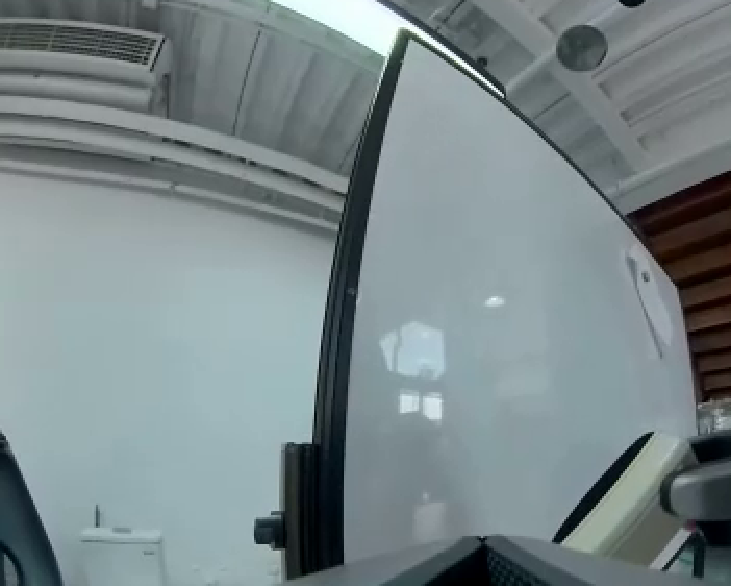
- Which lies at the greater depth: the surface at (250,111) or the surface at (513,384)?
a. the surface at (513,384)
b. the surface at (250,111)
- b.
- Determine whether the surface at (661,247) is positioned farther from the camera than the surface at (617,119).
a. No
b. Yes
- b.
- What depth does the camera see the surface at (663,270) at?
a. 2.6 feet
b. 3.7 feet
- a.
- the depth at the surface at (384,203)?
a. 1.0 feet
b. 1.6 feet
- a.
- Please tell me the depth of the surface at (207,163) as seen from the camera.
a. 4.0 feet
b. 6.4 feet
- b.
- Judging from the image, how far is the surface at (661,247) from the surface at (513,384)?
a. 8.6 feet
b. 4.3 feet
- a.
